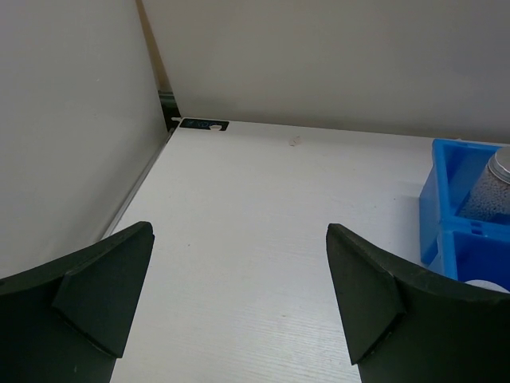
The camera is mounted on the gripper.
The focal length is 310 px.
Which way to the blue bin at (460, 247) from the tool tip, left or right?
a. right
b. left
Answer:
a
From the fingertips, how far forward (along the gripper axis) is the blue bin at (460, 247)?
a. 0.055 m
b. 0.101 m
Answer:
b
